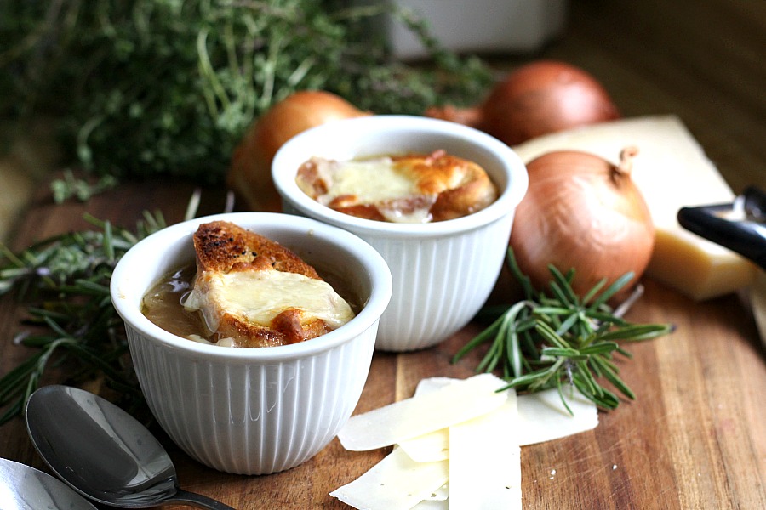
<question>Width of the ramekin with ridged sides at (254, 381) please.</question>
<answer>The breadth of the ramekin with ridged sides at (254, 381) is about 3.4 inches.</answer>
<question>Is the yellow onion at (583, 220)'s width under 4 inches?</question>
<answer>Yes.</answer>
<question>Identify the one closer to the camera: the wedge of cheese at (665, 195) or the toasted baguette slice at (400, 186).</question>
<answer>Weighing the wedge of cheese at (665, 195) against the toasted baguette slice at (400, 186) for camera distance, the nearer is the toasted baguette slice.</answer>
